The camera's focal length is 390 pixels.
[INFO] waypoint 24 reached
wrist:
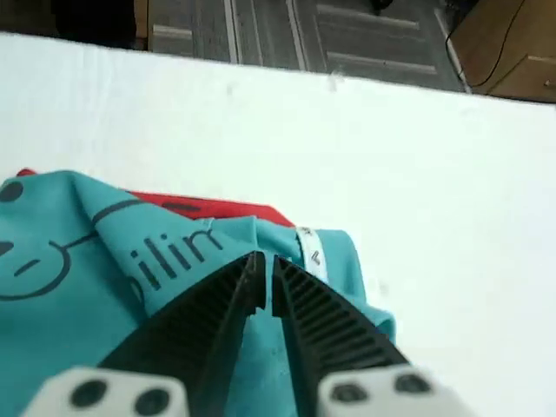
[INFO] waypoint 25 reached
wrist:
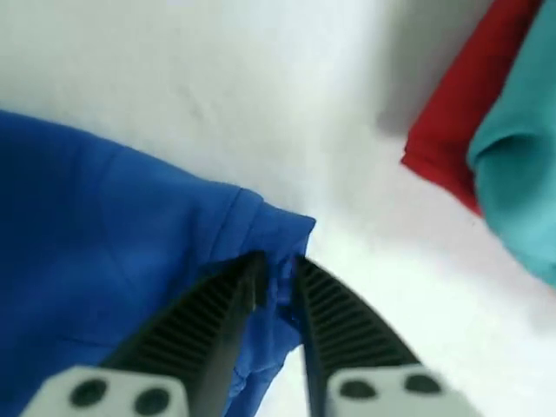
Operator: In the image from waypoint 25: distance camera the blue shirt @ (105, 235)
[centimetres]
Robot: 12.7 cm
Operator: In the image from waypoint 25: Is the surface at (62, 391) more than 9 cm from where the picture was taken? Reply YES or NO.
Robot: NO
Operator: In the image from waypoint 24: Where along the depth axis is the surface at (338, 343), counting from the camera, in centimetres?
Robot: 9.1 cm
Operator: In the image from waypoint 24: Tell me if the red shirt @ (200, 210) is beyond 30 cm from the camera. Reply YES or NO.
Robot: NO
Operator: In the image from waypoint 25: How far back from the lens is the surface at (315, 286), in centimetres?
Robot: 11.0 cm
